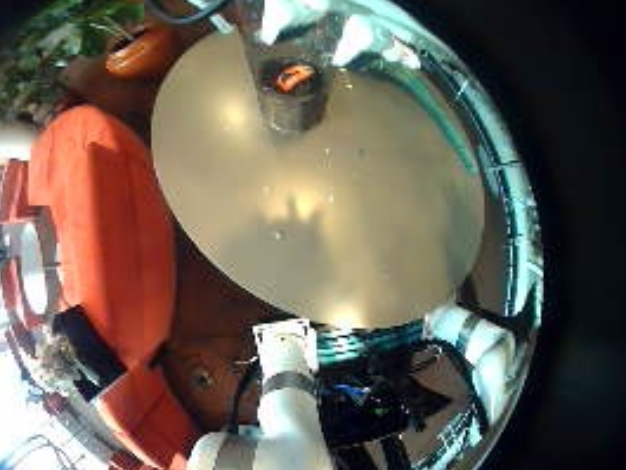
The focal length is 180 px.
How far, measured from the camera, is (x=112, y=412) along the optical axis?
18.2cm

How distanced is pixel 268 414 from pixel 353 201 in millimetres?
356

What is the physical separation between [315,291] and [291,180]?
196mm

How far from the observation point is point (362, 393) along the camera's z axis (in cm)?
34.4

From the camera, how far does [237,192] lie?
29.4 cm

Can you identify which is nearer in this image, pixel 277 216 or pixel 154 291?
pixel 277 216

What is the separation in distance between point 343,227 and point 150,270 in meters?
0.856

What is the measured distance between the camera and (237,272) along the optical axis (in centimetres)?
28.7

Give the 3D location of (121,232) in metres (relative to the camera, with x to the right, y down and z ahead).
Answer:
(-0.719, -0.057, 0.421)

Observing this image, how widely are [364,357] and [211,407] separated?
4.706 feet

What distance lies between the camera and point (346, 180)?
0.335 meters

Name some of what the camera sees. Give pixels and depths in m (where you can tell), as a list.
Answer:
- vase [294,95]
- round table [331,185]: 0.329 m

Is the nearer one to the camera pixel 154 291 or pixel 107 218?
pixel 107 218

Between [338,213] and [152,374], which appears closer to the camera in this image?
[338,213]

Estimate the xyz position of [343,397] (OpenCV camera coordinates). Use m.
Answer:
(0.137, 0.420, 0.387)

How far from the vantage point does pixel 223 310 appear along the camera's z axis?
89.8 cm

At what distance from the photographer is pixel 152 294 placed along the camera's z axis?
0.579 meters

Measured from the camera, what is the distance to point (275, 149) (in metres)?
0.312
